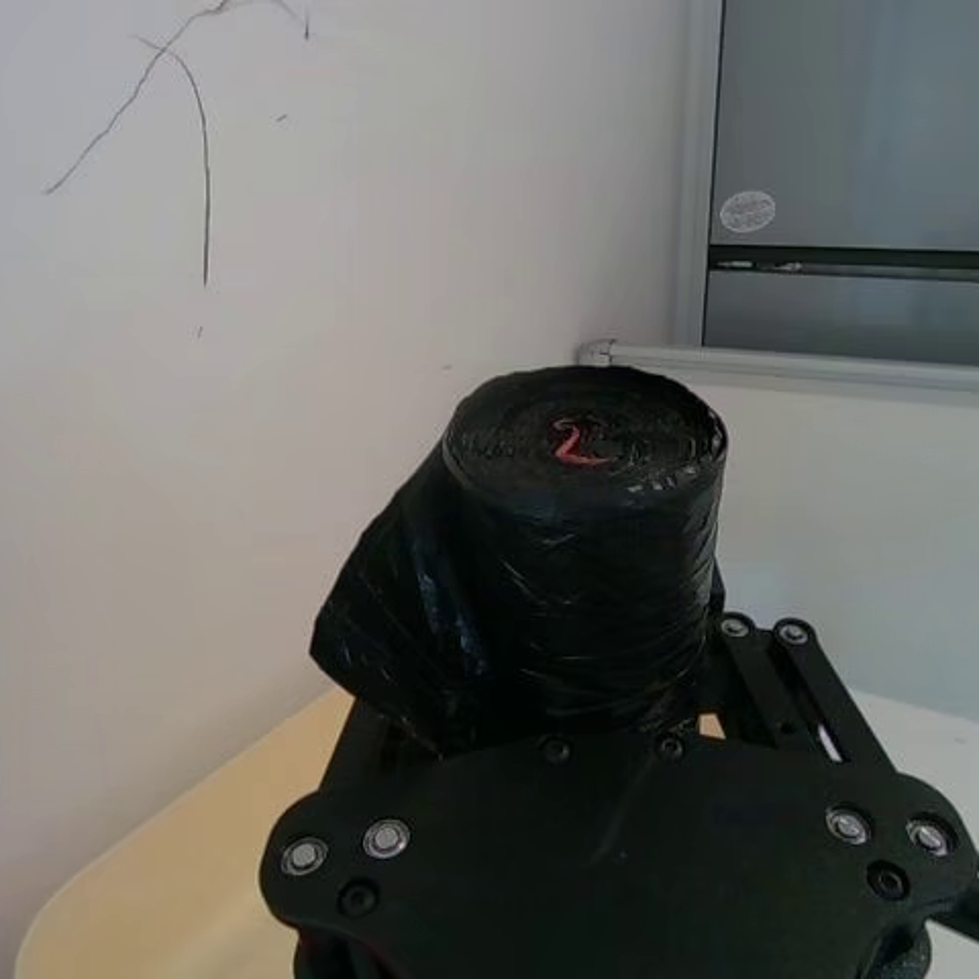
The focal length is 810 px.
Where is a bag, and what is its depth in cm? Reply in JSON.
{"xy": [576, 553], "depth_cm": 11.1}
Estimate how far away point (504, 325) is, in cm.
62.8
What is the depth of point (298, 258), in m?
0.437
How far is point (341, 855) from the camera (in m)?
0.103
